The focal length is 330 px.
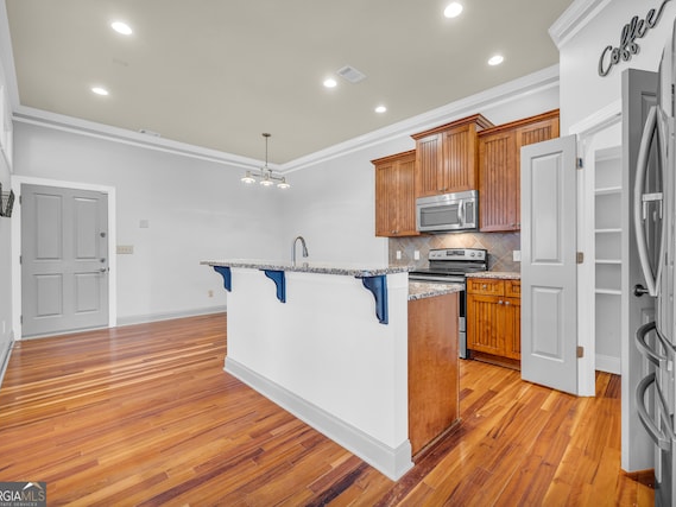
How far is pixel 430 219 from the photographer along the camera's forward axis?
4.05 m

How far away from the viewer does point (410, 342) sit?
1775mm

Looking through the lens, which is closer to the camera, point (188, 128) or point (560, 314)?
point (560, 314)

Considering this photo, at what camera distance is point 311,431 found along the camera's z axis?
2.11 meters

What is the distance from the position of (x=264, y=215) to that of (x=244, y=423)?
5.22m

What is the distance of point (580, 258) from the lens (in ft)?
8.11

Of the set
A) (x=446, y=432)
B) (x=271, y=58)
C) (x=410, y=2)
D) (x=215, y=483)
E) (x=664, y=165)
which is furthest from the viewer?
(x=271, y=58)

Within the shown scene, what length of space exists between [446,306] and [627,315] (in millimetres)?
885

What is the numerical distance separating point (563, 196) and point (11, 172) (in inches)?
244

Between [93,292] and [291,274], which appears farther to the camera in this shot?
[93,292]

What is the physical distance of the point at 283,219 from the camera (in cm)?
726

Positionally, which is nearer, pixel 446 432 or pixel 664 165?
pixel 664 165

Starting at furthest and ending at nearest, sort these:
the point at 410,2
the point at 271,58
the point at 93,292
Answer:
1. the point at 93,292
2. the point at 271,58
3. the point at 410,2

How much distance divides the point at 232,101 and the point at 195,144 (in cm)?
208

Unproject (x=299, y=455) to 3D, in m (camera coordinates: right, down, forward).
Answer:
(-0.21, 1.15, 1.86)

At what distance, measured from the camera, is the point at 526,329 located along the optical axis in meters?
2.79

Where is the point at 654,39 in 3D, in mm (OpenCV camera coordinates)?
(1803, -1218, 1794)

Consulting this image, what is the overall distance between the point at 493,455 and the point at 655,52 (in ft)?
8.05

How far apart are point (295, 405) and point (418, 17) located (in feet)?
10.3

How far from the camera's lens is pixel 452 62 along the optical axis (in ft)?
10.6

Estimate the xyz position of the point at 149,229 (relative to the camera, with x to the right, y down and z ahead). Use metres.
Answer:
(-3.10, -0.39, 5.52)

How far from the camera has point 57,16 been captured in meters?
2.69

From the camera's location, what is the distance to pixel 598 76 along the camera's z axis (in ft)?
7.54
